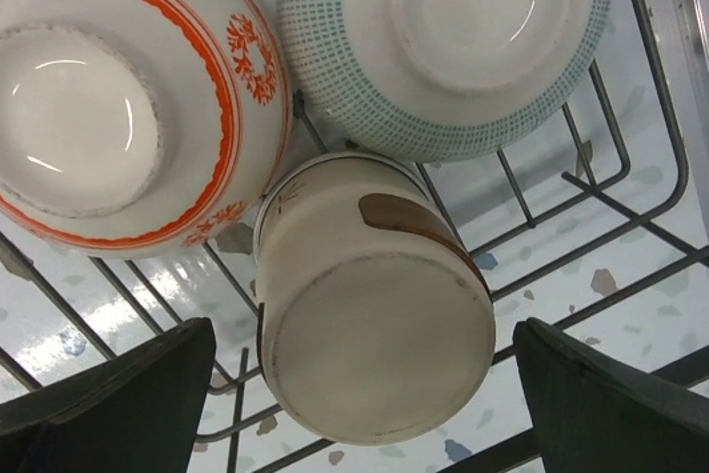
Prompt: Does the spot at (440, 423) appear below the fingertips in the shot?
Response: Yes.

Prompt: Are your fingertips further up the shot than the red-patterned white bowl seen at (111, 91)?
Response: No.

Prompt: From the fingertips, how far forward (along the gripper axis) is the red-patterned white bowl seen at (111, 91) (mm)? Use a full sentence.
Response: In the gripper's forward direction, the gap from the tips to the red-patterned white bowl measures 34 mm.

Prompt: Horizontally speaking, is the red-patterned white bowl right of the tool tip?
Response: No

